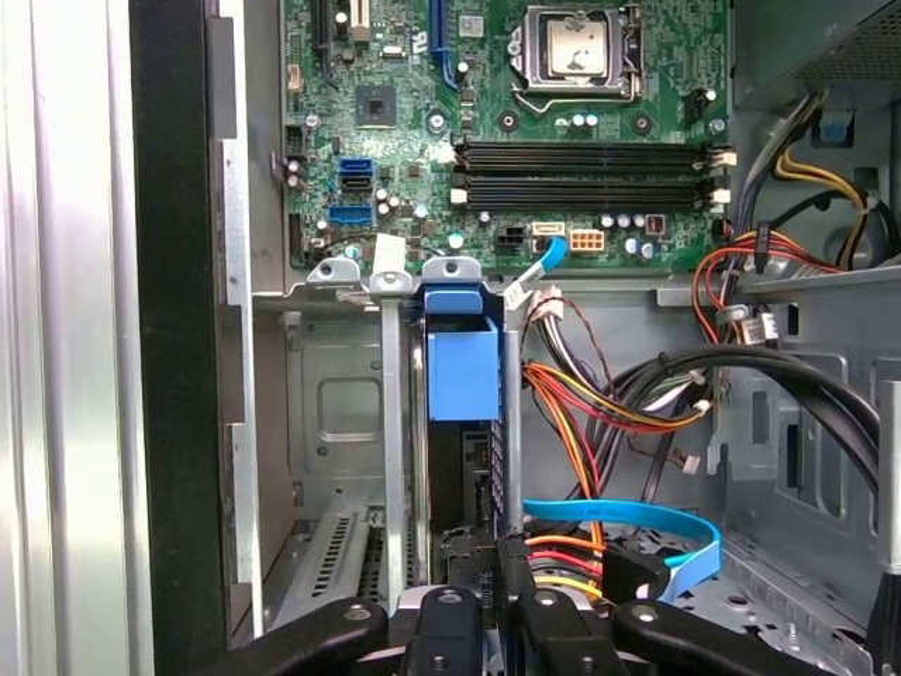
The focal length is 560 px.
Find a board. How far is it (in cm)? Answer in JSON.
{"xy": [330, 111], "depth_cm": 30.2}
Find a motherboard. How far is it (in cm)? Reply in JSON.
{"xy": [483, 130], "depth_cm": 30.8}
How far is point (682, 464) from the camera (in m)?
0.33
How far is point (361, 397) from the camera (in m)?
0.32
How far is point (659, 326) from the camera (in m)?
0.33
